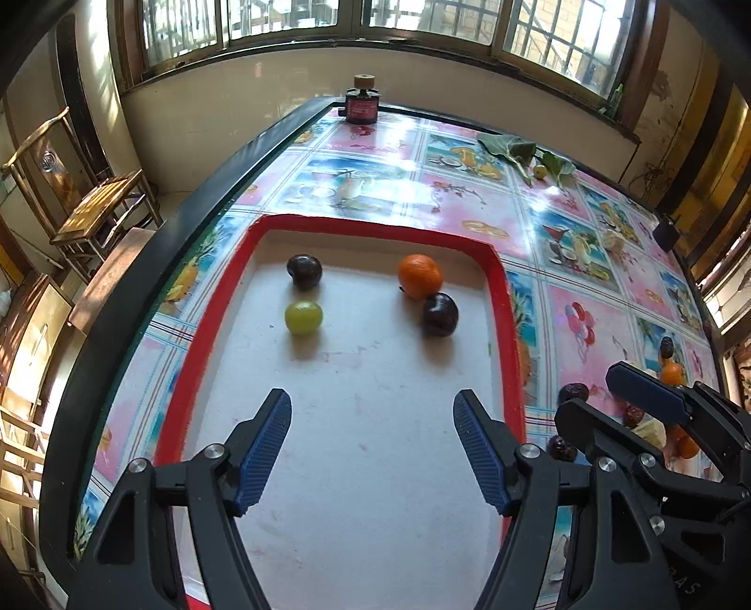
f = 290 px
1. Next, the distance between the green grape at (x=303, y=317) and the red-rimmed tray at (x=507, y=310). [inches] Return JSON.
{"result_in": 5.6}
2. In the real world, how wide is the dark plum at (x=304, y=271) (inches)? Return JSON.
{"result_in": 0.9}
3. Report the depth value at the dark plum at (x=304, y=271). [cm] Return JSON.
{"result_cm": 19.8}
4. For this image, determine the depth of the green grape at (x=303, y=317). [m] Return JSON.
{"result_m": 0.179}
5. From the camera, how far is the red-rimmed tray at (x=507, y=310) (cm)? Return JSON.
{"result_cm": 19.4}
